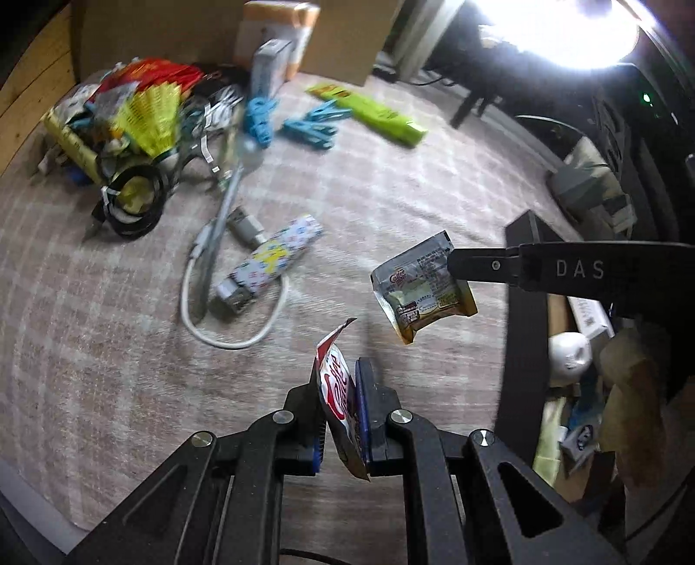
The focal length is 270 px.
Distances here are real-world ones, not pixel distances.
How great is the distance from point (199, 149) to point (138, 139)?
0.199 ft

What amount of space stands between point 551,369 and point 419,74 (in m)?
0.51

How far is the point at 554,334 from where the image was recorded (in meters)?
0.26

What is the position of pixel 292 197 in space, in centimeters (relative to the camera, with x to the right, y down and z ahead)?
(-4.2, -8.0, 21.2)

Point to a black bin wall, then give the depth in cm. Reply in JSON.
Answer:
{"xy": [514, 304], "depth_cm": 23.0}

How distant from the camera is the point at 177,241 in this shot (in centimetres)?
17.2

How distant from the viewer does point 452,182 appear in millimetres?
284

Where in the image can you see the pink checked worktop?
(108, 347)

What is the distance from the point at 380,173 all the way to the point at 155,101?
0.23 m

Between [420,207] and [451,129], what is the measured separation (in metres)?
0.22

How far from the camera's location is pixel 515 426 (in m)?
0.16

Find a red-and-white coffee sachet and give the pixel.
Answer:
[339,387]

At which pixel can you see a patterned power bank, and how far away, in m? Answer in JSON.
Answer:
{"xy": [272, 260], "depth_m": 0.180}

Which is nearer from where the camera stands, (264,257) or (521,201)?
(264,257)

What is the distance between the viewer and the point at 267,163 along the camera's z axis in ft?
0.71

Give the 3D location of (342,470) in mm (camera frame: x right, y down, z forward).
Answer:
(0, 119, 153)

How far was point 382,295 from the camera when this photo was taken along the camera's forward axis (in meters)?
0.17

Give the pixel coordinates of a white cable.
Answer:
(234, 345)

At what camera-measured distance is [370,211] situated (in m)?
0.23

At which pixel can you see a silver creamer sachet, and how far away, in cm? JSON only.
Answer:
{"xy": [419, 284], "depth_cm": 15.9}

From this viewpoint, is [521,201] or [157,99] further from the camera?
[521,201]

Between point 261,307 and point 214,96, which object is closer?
point 261,307

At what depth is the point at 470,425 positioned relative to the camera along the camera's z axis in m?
0.19
